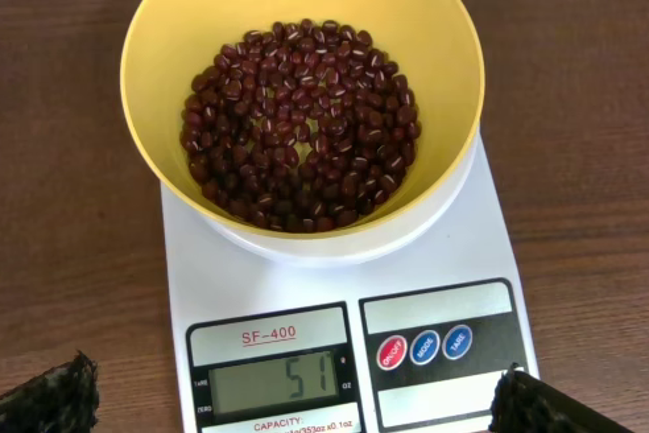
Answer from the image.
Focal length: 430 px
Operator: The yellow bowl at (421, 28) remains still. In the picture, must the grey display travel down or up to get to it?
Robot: up
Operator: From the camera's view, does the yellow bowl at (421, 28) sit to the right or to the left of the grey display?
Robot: right
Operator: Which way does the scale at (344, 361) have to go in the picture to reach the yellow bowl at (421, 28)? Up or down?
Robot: up
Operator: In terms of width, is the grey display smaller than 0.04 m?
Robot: Yes
